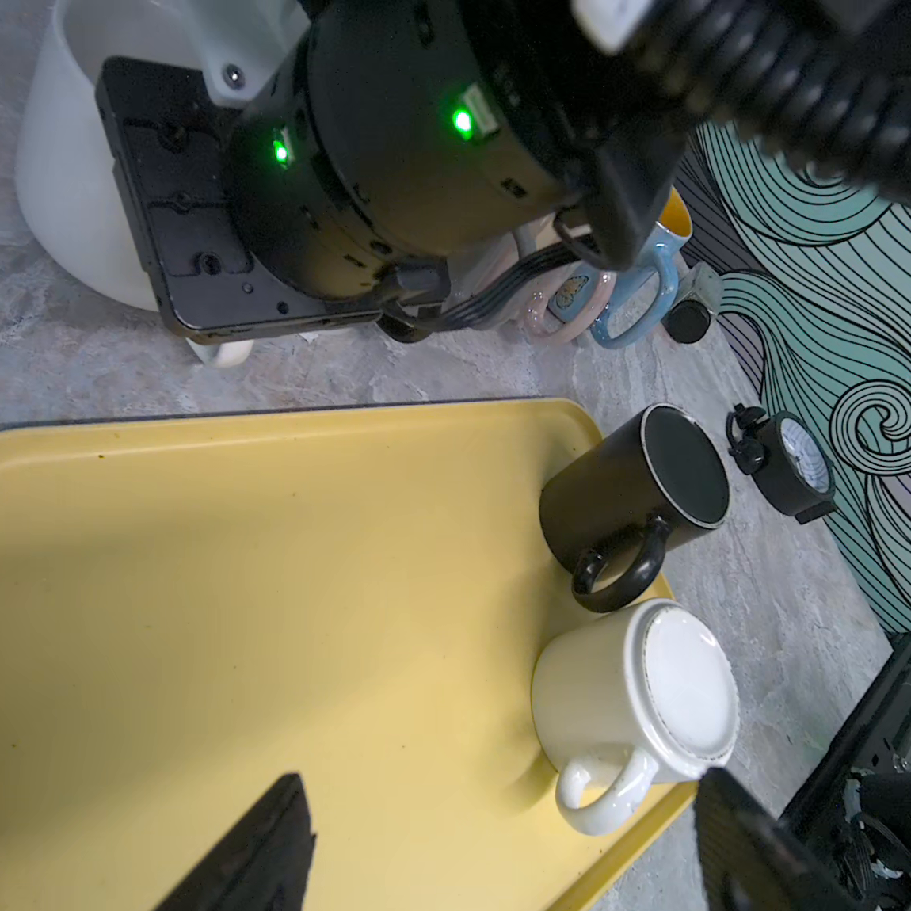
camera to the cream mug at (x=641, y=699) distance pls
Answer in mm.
250 mm.
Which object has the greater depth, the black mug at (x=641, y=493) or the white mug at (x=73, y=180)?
Looks like the black mug.
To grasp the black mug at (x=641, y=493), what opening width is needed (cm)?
Approximately 7.6 cm.
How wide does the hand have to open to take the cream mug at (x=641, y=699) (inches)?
Roughly 4.3 in.
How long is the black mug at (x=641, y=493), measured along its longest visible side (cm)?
It's 12.1 cm long.
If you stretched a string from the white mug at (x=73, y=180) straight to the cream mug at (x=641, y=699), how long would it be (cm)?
Close to 31.2 cm.
